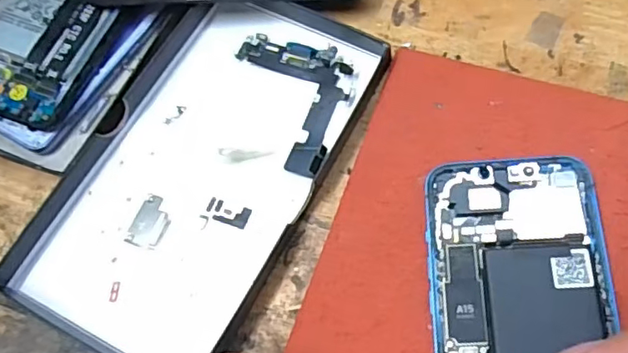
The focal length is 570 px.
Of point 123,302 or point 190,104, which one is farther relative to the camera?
point 190,104

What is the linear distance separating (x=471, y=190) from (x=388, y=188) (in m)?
0.037

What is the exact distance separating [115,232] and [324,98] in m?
0.113

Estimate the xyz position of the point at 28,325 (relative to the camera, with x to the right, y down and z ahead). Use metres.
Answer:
(-0.121, 0.064, 0.267)

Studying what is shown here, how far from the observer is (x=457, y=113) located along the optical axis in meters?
0.263

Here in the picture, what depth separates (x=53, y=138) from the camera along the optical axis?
0.288 m

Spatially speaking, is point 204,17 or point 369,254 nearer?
point 369,254

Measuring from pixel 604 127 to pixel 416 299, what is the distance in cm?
11.7

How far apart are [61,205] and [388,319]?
0.501 ft

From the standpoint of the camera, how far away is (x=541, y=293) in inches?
8.73

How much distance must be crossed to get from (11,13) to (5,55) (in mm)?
22

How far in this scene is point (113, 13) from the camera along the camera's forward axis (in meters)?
0.296

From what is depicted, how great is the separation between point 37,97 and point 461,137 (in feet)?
0.657

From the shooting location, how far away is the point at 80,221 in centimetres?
27.4

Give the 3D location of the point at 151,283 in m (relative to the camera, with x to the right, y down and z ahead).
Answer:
(-0.070, 0.047, 0.265)

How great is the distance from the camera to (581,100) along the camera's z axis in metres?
0.256

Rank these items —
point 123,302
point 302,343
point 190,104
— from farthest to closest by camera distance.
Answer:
point 190,104, point 123,302, point 302,343

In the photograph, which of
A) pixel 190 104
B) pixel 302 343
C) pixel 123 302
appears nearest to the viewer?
pixel 302 343

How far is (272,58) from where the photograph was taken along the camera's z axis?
29.2cm

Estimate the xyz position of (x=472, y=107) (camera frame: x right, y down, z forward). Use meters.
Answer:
(0.075, -0.033, 0.263)

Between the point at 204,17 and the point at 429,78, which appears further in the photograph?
the point at 204,17

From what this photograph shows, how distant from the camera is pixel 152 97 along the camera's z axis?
291 mm

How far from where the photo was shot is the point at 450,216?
9.52 inches
